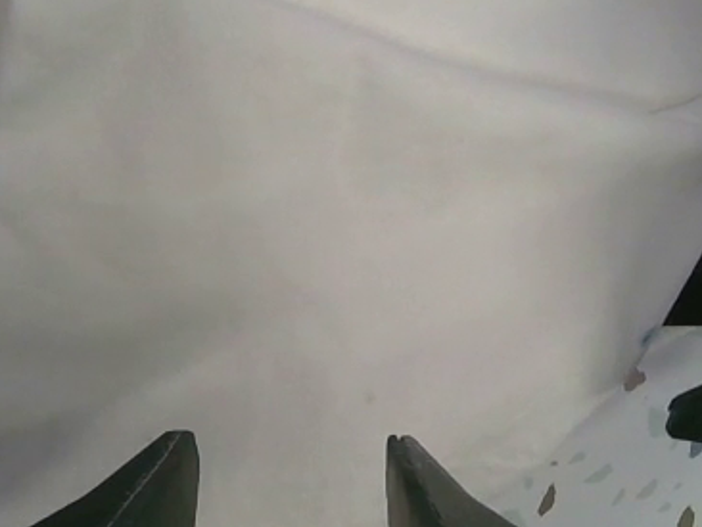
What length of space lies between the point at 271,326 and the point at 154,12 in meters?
0.081

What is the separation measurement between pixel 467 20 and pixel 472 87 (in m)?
0.018

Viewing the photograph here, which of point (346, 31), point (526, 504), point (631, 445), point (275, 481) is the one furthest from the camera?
point (631, 445)

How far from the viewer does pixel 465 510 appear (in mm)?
100

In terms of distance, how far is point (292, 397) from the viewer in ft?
0.669

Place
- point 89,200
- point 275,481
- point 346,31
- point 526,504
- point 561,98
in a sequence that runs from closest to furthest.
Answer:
point 89,200, point 346,31, point 275,481, point 561,98, point 526,504

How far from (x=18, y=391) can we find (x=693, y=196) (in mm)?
227

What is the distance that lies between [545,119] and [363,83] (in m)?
0.064

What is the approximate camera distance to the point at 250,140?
17.8 cm

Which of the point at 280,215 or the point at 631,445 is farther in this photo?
the point at 631,445

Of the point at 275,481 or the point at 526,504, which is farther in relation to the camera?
the point at 526,504

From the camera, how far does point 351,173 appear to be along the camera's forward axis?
196 millimetres

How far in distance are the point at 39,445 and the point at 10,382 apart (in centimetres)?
1.8

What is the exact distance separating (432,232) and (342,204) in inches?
1.27

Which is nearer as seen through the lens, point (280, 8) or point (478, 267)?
point (280, 8)

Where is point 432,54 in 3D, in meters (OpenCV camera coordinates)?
(0.021, -0.055, 0.203)

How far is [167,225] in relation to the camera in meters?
0.173

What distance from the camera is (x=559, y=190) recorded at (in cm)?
23.5

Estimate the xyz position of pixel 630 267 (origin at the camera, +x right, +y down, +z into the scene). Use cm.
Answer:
(9.5, 0.2, 25.8)

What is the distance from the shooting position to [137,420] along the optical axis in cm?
18.3

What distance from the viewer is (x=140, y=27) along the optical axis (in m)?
0.162

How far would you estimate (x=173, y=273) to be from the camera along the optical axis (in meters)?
0.177

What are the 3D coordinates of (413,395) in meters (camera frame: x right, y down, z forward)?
(0.019, 0.040, 0.224)
